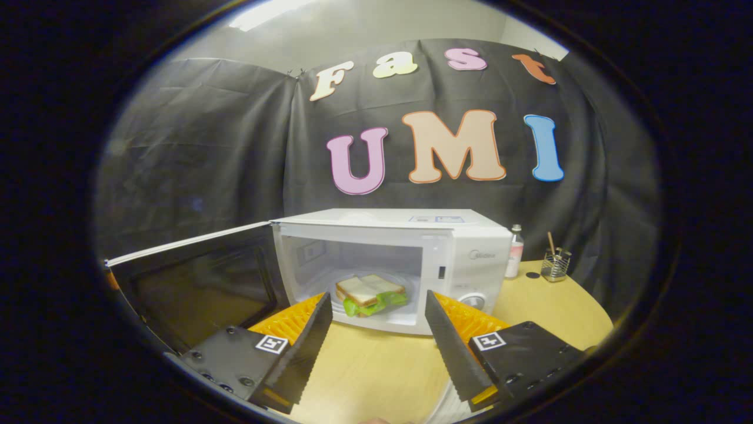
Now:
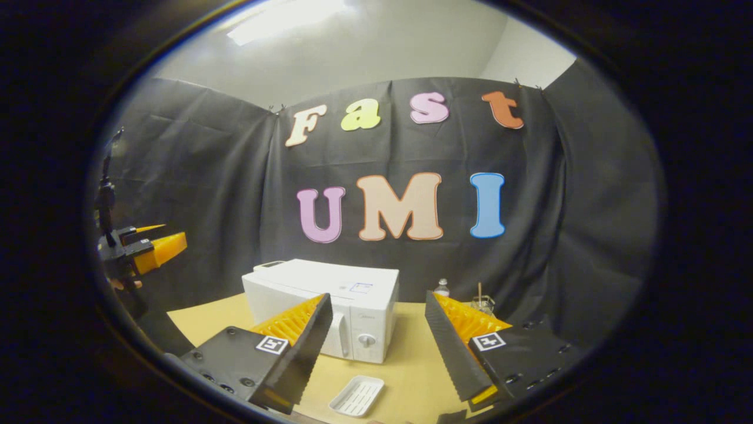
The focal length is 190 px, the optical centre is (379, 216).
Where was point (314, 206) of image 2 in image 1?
[349, 154]
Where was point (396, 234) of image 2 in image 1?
[454, 174]
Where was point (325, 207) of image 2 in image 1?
[363, 152]
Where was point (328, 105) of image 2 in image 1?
[354, 61]
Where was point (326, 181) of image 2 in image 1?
[362, 124]
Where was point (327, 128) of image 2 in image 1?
[357, 78]
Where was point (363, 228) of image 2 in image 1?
[413, 169]
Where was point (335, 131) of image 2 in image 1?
[367, 79]
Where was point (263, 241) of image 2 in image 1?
[287, 204]
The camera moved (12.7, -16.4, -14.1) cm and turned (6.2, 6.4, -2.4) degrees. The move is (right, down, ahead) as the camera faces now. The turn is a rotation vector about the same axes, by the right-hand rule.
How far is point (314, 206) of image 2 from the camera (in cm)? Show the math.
Same point in image 1: (349, 154)
Lens distortion: too large to triangulate
Depth ≈ 90.8 cm
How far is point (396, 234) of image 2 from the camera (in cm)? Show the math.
Same point in image 1: (454, 174)
Lens distortion: too large to triangulate
Depth ≈ 79.6 cm
